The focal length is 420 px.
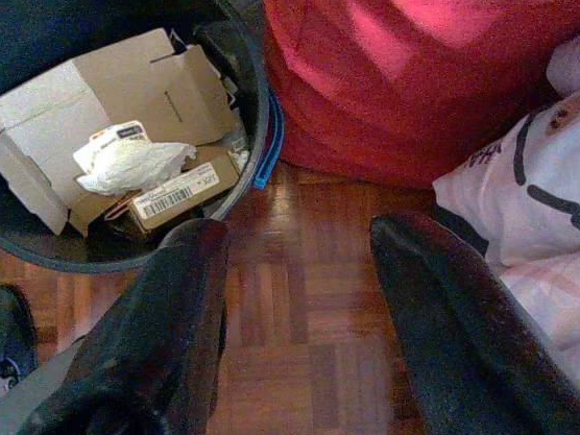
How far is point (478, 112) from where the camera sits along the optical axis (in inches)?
15.83

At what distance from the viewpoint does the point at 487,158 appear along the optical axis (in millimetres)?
382

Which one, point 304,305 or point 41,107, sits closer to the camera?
point 41,107

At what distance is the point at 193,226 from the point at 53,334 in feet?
2.172

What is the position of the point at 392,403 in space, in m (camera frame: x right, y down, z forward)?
(0.158, 0.286, 0.658)

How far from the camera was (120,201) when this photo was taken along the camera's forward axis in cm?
49.8

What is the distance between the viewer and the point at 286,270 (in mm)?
670

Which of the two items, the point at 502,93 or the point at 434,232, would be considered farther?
the point at 502,93

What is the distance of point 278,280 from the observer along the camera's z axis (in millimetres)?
669

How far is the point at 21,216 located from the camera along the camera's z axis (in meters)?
0.434

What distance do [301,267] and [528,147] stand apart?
400 millimetres

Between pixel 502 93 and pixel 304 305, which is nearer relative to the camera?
pixel 502 93

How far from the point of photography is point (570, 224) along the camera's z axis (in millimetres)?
313

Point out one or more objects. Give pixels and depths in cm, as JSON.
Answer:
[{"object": "crumpled white wrapper", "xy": [136, 164], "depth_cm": 49.7}, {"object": "white patterned fabric", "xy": [548, 195], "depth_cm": 32.6}, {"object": "red cushion", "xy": [412, 49], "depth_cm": 31.8}, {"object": "barcoded box", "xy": [177, 193], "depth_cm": 48.1}, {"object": "black bin", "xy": [26, 252], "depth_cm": 38.4}]

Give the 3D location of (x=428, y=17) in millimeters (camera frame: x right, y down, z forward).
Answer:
(96, -139, 285)

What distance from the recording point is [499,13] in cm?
27.8

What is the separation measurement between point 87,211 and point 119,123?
10.9 cm

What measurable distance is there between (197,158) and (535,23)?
36.6cm
